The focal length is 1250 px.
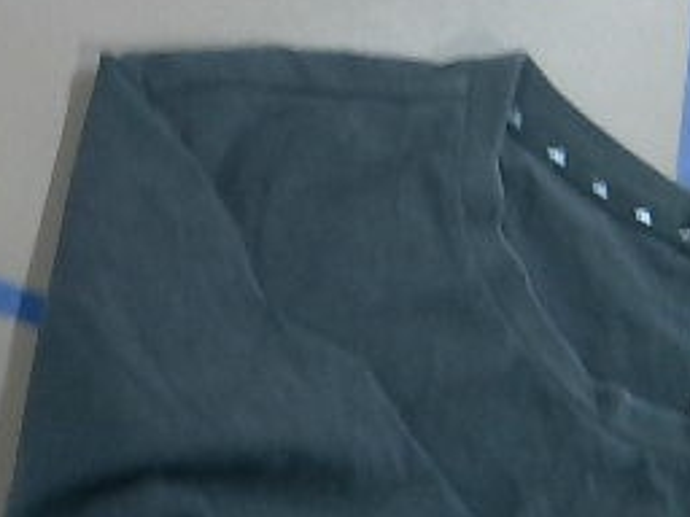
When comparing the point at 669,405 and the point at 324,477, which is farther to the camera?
the point at 669,405

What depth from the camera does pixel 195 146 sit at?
0.390 meters

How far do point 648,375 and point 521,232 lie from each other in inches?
2.71

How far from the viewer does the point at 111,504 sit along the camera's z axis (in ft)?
1.150

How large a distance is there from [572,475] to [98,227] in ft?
0.596

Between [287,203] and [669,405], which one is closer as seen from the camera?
[287,203]

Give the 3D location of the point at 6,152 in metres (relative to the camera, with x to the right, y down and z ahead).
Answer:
(-0.099, -0.031, 0.361)

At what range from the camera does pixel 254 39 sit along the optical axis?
410 millimetres

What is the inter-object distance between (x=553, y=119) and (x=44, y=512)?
230 millimetres

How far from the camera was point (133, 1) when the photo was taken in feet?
1.282

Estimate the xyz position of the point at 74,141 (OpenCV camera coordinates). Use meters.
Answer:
(-0.082, -0.036, 0.373)

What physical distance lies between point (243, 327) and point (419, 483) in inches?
2.97

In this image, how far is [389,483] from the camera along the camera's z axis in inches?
15.66

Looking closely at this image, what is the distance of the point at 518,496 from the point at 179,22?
0.621 feet

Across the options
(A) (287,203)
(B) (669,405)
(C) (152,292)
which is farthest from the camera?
(B) (669,405)

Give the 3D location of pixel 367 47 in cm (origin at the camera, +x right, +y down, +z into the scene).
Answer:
(0.7, -7.2, 43.2)

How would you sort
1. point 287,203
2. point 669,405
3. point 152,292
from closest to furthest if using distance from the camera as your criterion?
point 152,292, point 287,203, point 669,405

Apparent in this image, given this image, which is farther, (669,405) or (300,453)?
(669,405)

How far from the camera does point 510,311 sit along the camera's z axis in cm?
43.7

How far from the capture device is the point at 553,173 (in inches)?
17.96

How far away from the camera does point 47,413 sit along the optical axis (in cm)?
34.8

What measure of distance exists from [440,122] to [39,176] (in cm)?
14.3

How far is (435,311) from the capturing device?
42.2 cm
